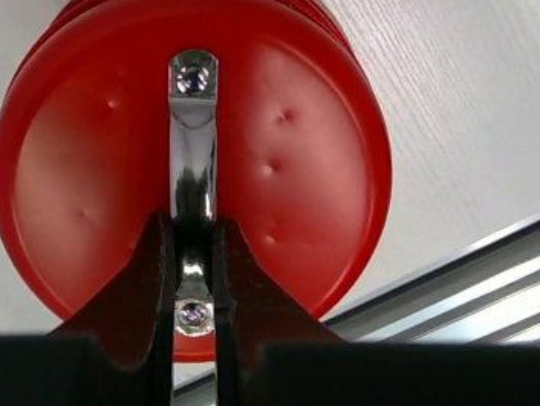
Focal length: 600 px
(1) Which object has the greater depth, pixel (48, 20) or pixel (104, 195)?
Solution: Pixel (48, 20).
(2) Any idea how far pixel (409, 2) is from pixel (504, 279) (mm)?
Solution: About 183 millimetres.
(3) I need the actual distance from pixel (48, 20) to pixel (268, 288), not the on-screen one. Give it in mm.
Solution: About 259 millimetres.
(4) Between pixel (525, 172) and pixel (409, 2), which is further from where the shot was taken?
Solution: Pixel (525, 172).
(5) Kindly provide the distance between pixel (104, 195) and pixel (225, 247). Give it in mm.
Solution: About 44 millimetres.
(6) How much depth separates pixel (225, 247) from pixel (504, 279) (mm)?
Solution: About 268 millimetres.
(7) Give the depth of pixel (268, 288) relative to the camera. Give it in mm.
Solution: About 97 millimetres.
